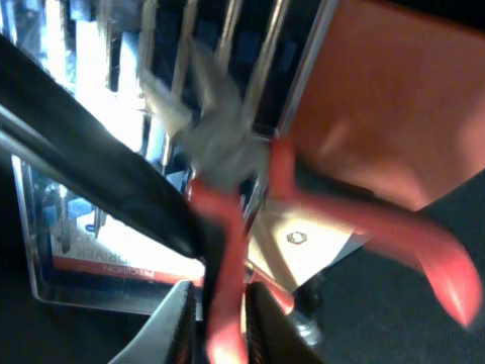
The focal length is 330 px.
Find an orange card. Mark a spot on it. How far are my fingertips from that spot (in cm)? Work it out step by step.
Where the fingertips would meet: at (219, 298), depth ≈ 9.5 cm
Orange card: at (402, 112), depth ≈ 9.0 cm
Forward = object depth − fingertip depth = 9.0 − 9.5 = -0.5 cm
Right of the fingertips ≈ 5.1 cm
Down from the fingertips ≈ -5.3 cm
Distance = √(forward² + right² + down²) = √((-0.5)² + 5.1² + (-5.3)²) = 7.4 cm
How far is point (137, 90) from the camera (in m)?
0.093
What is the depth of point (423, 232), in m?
0.097
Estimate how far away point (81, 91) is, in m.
0.091
